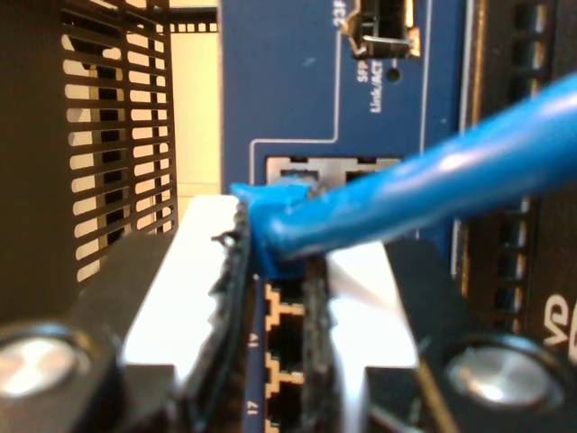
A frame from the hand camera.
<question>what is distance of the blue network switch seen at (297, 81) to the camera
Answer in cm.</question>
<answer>About 10.4 cm.</answer>
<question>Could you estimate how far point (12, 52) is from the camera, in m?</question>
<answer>About 0.281 m from the camera.</answer>
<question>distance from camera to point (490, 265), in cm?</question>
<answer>Looks like 9.4 cm.</answer>
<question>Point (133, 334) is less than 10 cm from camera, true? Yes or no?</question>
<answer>yes</answer>
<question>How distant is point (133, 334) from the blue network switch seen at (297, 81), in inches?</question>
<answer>My estimate is 2.2 in.</answer>
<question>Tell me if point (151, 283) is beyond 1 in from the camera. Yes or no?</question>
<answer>yes</answer>
